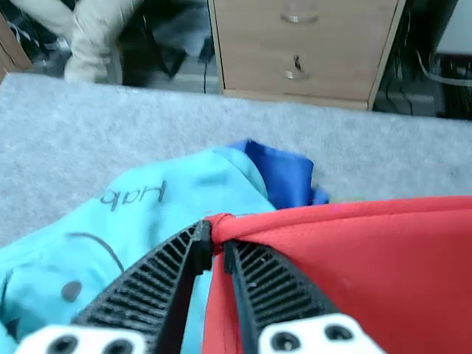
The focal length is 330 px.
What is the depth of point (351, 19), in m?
0.820
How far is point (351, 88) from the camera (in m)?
0.956
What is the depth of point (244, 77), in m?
1.053
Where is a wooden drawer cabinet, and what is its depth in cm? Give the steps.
Location: (303, 44)
Edges: (220, 54), (383, 54)
Size in pixels = 383 − 220 = 163 px
Physical size ≈ 44.8 cm
Distance from the camera = focal length × physical size ÷ size in pixels = 330 × 44.8 ÷ 163 = 90.7 cm
